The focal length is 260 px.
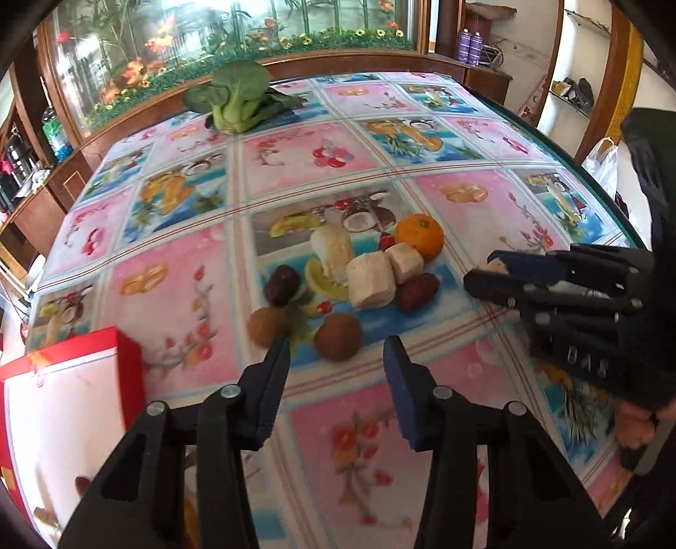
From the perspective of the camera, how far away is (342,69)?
2.922 feet

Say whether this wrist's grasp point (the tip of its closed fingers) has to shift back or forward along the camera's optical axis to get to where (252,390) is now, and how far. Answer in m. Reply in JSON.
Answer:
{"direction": "back", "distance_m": 0.051}

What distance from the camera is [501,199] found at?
7.98 inches

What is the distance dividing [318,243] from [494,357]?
0.14 metres

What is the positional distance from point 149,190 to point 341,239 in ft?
0.79

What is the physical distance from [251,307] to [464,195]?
0.647 feet

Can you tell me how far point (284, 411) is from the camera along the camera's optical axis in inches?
4.65

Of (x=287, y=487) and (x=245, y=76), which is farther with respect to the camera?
(x=245, y=76)

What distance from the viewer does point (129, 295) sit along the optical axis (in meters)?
0.16

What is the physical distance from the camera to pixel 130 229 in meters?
0.20

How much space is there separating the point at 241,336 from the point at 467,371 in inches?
5.11

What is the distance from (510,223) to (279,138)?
0.853ft

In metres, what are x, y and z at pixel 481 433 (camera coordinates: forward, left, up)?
(0.061, -0.046, -0.048)

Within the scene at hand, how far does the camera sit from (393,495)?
0.298 feet

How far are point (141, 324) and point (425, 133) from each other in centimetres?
35.4

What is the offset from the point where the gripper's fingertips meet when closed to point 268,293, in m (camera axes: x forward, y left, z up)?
(0.013, 0.037, 0.026)

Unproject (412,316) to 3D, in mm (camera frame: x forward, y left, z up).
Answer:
(145, -45, -22)

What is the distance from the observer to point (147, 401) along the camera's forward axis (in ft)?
0.38

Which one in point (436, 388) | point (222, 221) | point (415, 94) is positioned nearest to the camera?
point (436, 388)

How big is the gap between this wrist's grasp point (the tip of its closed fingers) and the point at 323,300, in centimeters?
3.2

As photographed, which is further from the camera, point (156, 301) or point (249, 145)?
point (249, 145)

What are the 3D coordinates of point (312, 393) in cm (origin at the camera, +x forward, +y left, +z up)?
(12.3, 1.1, -5.9)

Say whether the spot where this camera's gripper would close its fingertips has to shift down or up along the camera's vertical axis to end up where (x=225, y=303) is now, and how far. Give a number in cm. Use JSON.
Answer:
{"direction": "up", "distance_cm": 1.9}

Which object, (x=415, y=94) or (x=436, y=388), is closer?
(x=436, y=388)

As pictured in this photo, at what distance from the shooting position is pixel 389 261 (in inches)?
5.59

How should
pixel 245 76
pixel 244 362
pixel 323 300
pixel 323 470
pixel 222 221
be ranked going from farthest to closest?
pixel 245 76
pixel 222 221
pixel 323 300
pixel 244 362
pixel 323 470

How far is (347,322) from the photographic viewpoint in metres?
0.12
